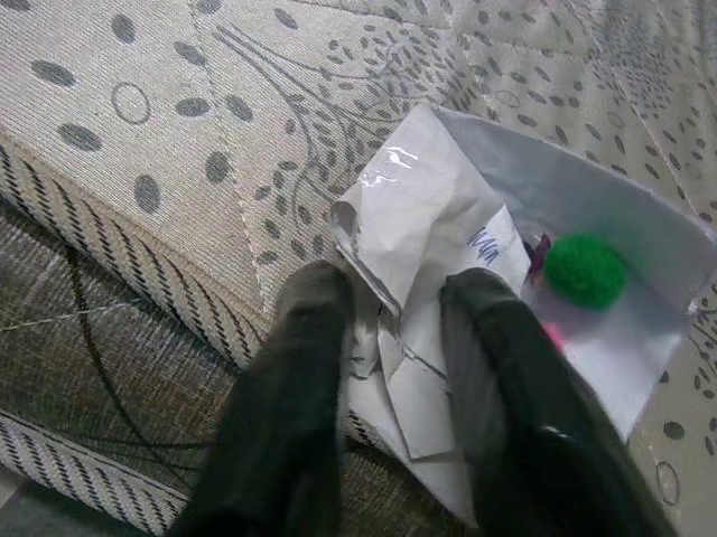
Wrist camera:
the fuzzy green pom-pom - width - 1.9 cm
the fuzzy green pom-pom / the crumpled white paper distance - 3.1 cm
